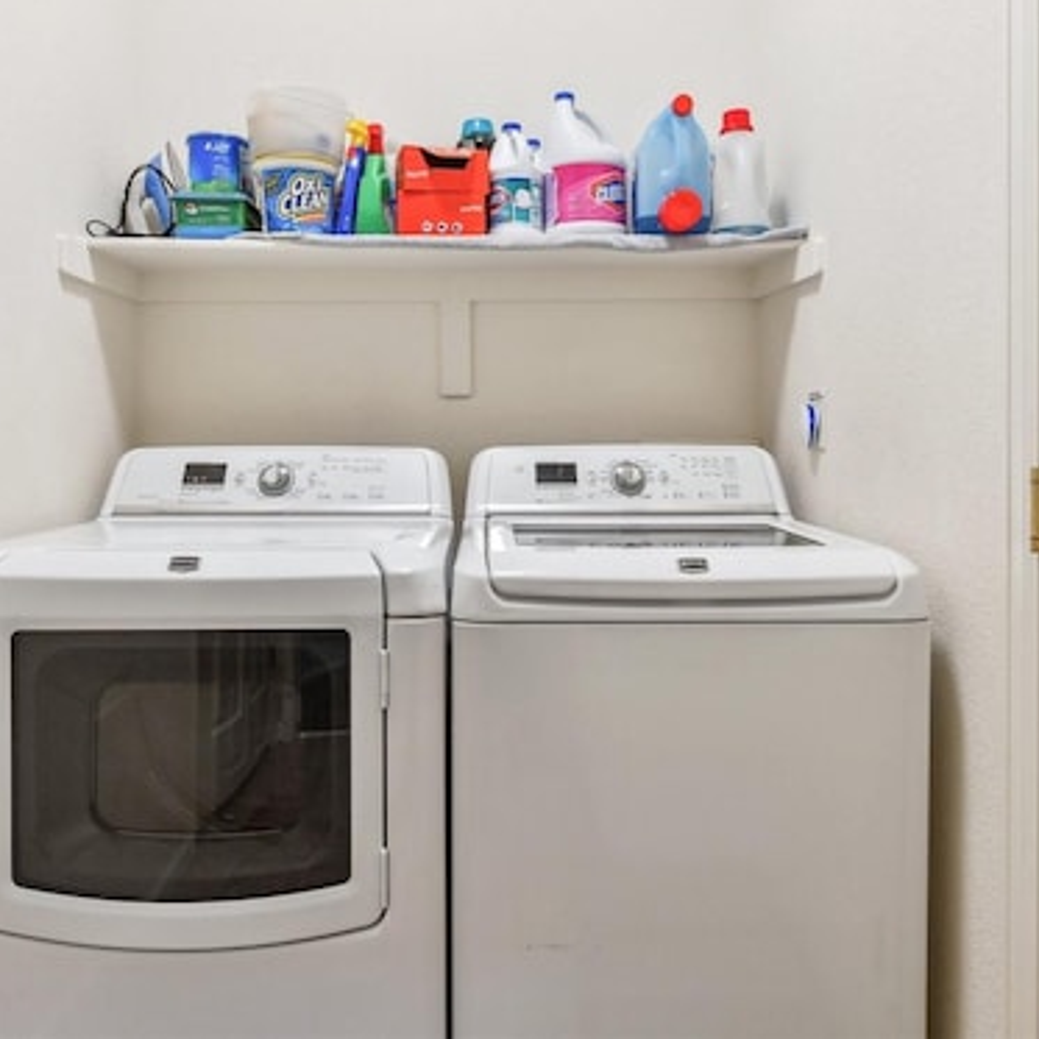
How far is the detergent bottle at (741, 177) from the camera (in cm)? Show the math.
Edges: (742, 106), (741, 233)
Real size ≈ 26.1 cm
Size in pixels = √((742 − 741)² + (233 − 106)²) = 127 px
Focal length ≈ 890 px
Distance = focal length × real size / size in pixels = 890 × 26.1 / 127 = 182.9 cm
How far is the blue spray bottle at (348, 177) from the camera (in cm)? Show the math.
Edges: (359, 118), (340, 235)
Real size ≈ 24.4 cm
Size in pixels = √((359 − 340)² + (235 − 118)²) = 119 px
Distance = focal length × real size / size in pixels = 890 × 24.4 / 119 = 182.5 cm
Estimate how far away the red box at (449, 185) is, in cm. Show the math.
Edges: (394, 190), (490, 190)
Real size ≈ 19.5 cm
Size in pixels = 490 − 394 = 96 px
Distance = focal length × real size / size in pixels = 890 × 19.5 / 96 = 180.8 cm
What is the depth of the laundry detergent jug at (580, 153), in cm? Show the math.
Edges: (572, 91), (572, 232)
Real size ≈ 28.9 cm
Size in pixels = 232 − 91 = 141 px
Distance = focal length × real size / size in pixels = 890 × 28.9 / 141 = 182.4 cm
